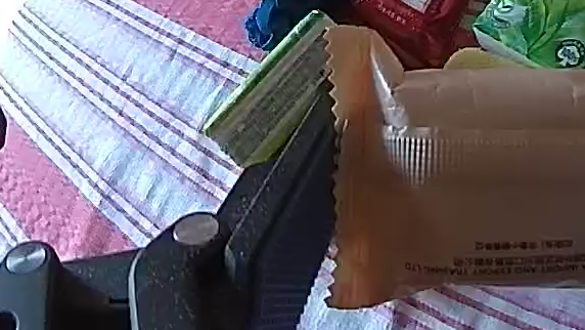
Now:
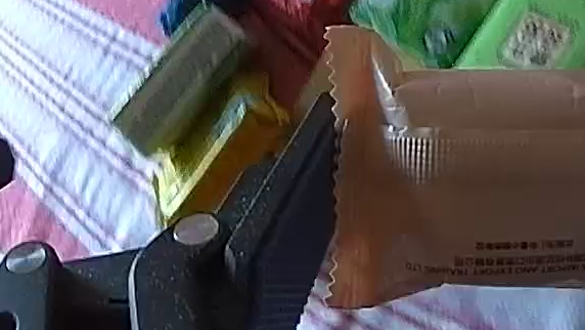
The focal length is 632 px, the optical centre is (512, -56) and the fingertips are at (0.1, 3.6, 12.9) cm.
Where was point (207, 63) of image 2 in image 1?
[318, 73]
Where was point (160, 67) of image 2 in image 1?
[261, 75]
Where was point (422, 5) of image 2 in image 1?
[553, 20]
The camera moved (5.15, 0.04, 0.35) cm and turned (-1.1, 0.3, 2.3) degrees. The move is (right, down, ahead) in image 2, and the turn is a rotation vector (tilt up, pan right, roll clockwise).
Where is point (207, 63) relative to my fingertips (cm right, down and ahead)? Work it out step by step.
Same point in image 1: (318, 73)
Lens distortion: too large to triangulate
Depth: about 24.8 cm
Right of the camera: about -13.2 cm
Down from the camera: about 5.1 cm
From the fingertips = (right, down, depth) - fingertips = (-13.2, 5.1, 24.8) - (0.1, 3.6, 12.9) = (-13.3, 1.5, 11.9) cm
Between the fingers? no
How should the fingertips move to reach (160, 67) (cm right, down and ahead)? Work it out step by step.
Same point in image 1: (261, 75)
Lens distortion: too large to triangulate
Depth: about 24.2 cm
Right of the camera: about -15.4 cm
Down from the camera: about 5.4 cm
From the fingertips = (right, down, depth) - fingertips = (-15.4, 5.4, 24.2) - (0.1, 3.6, 12.9) = (-15.5, 1.8, 11.3) cm
Between the fingers? no
